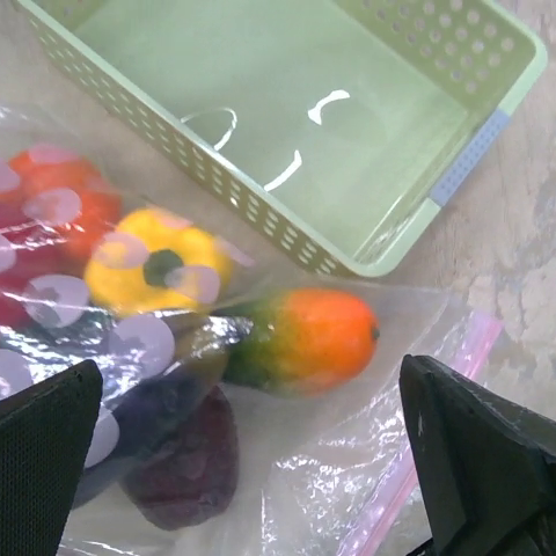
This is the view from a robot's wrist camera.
Tell me the sideways distance I'd have to cover to line up with the pale green basket @ (455, 41). (in cm) Format: JSON Use signs: + is left.
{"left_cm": -13.2}
Tell me the sideways distance I'd have to cover to line up with the orange-green fruit @ (306, 352). (in cm) Format: JSON Count left as positive.
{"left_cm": -1.9}
how much further does the gripper need to advance to be level with the orange-green fruit @ (306, 352)
(in cm) Format: JSON
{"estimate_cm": 6.0}
How much approach distance remains between the fingertips and the pale green basket @ (455, 41), in cm? Format: JSON
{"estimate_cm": 28.4}
